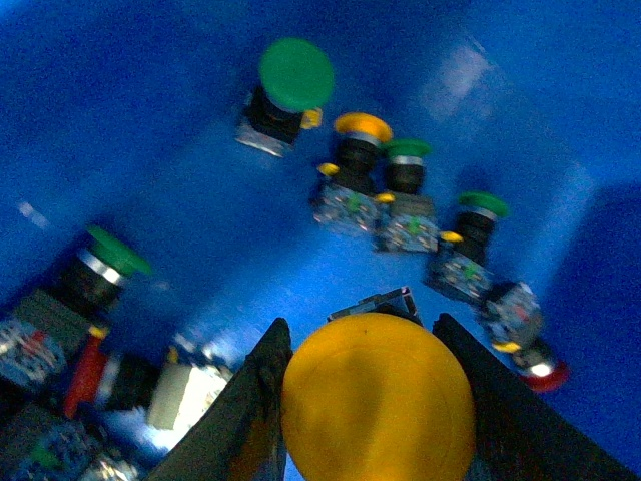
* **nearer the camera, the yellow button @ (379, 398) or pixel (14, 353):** The yellow button @ (379, 398)
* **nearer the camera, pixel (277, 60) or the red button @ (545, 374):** Pixel (277, 60)
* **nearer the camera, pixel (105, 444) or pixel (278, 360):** Pixel (278, 360)
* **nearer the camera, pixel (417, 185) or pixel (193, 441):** Pixel (193, 441)
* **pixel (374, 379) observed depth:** 75mm
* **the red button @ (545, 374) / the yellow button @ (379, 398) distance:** 276mm
